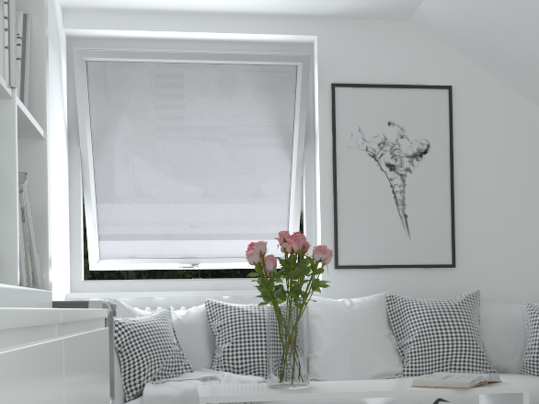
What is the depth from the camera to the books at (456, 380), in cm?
312.3
